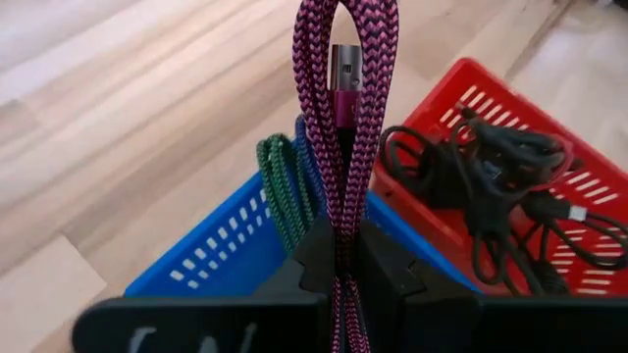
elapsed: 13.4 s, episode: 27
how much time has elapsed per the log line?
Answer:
13.4 s have elapsed.
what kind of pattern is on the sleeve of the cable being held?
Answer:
pink and black woven checks
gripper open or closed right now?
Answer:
It's closed on the braided cable.
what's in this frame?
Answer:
A gripper holds up a looped pink-and-black braided cable above a wood-look surface, with a blue basket holding green and blue cords and a red basket of black cables behind it.
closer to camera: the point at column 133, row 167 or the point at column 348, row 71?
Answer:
point at column 348, row 71
